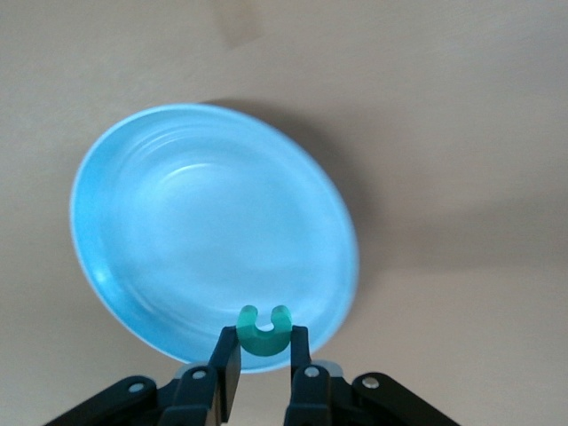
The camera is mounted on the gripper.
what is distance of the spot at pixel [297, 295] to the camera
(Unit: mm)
246 millimetres
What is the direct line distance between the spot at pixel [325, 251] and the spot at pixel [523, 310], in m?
0.135 metres
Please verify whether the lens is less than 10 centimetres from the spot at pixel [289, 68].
no
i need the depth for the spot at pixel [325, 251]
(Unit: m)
0.225 metres
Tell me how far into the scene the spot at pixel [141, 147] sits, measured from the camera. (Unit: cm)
21.8 centimetres
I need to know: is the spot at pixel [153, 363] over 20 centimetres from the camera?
yes
